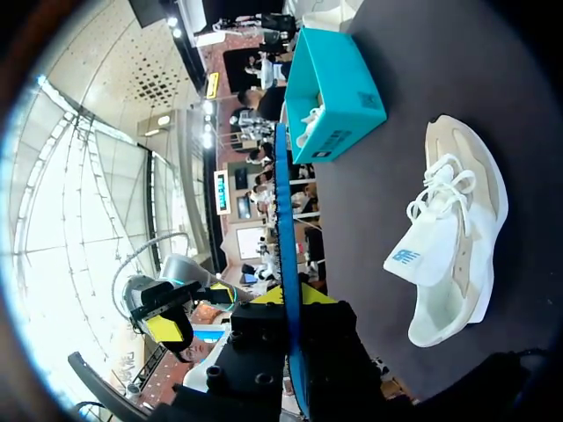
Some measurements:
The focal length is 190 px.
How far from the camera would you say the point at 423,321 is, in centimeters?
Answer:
16.4 cm.
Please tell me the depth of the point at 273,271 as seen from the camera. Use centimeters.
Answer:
287.9 cm.
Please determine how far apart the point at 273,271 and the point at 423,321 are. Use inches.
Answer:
112.6 in.
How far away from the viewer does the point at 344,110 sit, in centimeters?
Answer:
29.3 cm.
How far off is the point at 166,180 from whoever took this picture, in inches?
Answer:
208.6 in.
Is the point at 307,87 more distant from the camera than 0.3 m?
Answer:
Yes.
